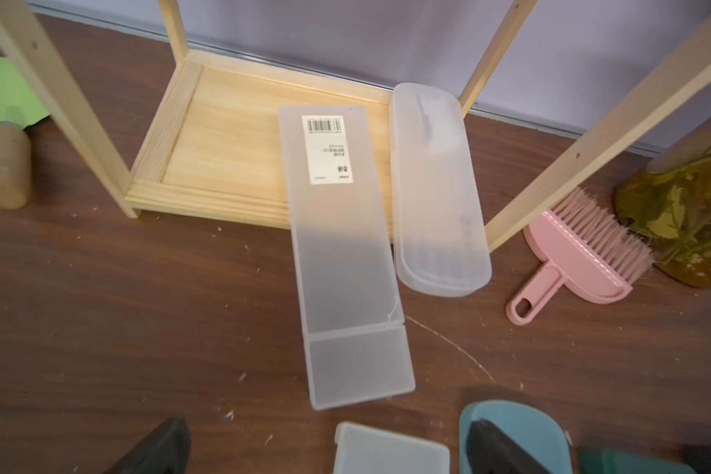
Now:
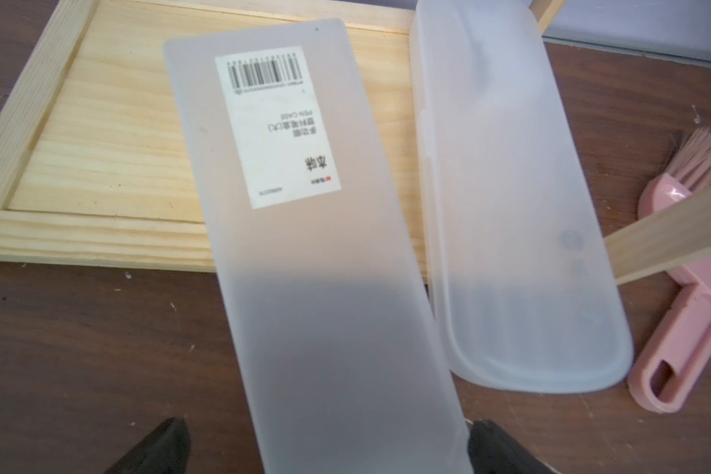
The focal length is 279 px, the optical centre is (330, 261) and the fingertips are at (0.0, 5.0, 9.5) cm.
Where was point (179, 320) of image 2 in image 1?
[250, 255]
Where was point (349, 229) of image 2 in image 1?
[356, 201]
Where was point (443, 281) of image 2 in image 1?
[400, 237]
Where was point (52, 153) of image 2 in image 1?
[183, 155]
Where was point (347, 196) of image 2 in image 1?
[356, 186]
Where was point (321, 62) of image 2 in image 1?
[351, 125]
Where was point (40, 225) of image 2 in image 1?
[182, 192]
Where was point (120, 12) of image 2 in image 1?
[215, 77]
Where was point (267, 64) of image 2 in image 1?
[325, 121]
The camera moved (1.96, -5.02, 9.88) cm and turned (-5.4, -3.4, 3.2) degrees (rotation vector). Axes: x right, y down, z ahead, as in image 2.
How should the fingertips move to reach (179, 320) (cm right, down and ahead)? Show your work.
In image 1: (250, 255)
Lens distortion: small
Without the rotation = (250, 255) rotated by (5.4, 3.4, -3.2) degrees = (266, 233)
Parallax in x = 266 - 179 = 87 px
Pixels from centre = 266 - 330 = -64 px
Depth = (focal length * move right - pixels from centre * move ahead) / parallax = (279 * 1.96 - (-64) * 9.88) / 87 = (546.84 - (-632.32)) / 87 = 1179.16 / 87 = 13.6 cm
Right of the camera ≈ -7.3 cm
Down from the camera ≈ 2.7 cm
Offset = (right, down, depth) - fingertips = (-7.3, 2.7, 13.6) - (0.0, 5.0, 9.5) = (-7.3, -2.3, 4.1) cm
Is that point where the fingertips would close? no
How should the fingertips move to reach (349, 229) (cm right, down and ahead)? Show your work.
In image 1: (356, 201)
Lens distortion: small, but non-square pixels can throw off triangulation
Depth by eye ≈ 10.7 cm
Right of the camera = (x - centre x) * depth / focal length = (349 - 330) * 10.7 / 279 = 0.7 cm
Down from the camera = (y - centre y) * depth / focal length = (229 - 261) * 10.7 / 279 = -1.2 cm
Offset = (right, down, depth) - fingertips = (0.7, -1.2, 10.7) - (0.0, 5.0, 9.5) = (0.7, -6.2, 1.2) cm
Is that point where the fingertips would close? no
